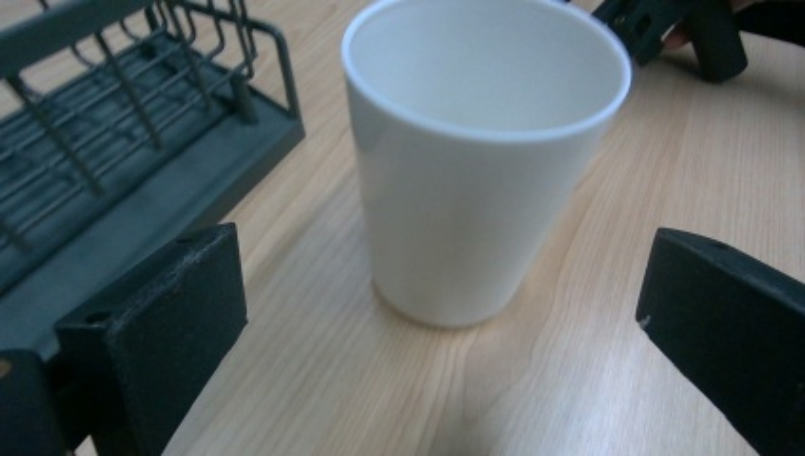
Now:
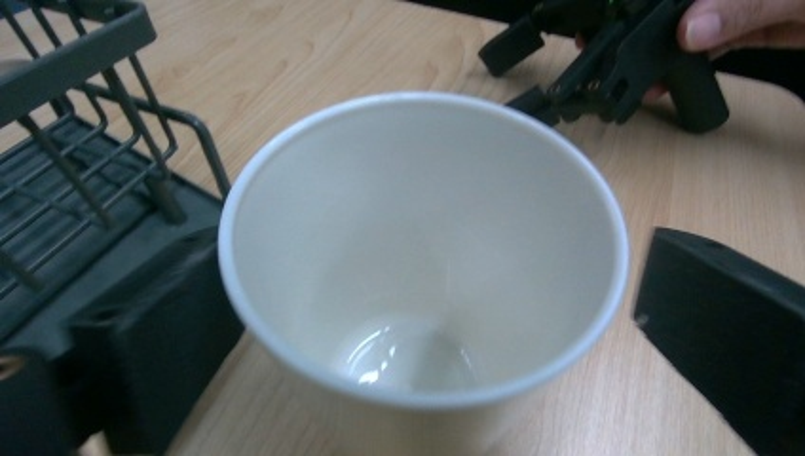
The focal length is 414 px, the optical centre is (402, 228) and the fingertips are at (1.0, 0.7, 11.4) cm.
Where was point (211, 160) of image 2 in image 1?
[285, 71]
